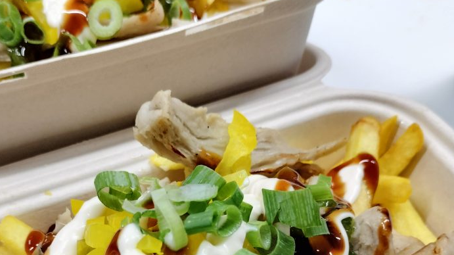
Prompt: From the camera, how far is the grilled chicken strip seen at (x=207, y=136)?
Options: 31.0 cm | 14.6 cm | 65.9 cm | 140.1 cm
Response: 31.0 cm

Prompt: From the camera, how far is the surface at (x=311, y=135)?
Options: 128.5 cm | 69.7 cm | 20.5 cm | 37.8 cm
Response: 37.8 cm

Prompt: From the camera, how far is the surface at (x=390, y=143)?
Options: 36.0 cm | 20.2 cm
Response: 36.0 cm

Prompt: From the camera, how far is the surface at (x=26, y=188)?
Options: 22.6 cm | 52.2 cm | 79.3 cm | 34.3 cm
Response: 34.3 cm

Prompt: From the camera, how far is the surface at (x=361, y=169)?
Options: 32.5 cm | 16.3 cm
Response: 32.5 cm

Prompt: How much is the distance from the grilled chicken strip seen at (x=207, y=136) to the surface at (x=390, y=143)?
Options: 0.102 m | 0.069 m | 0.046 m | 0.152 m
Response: 0.102 m

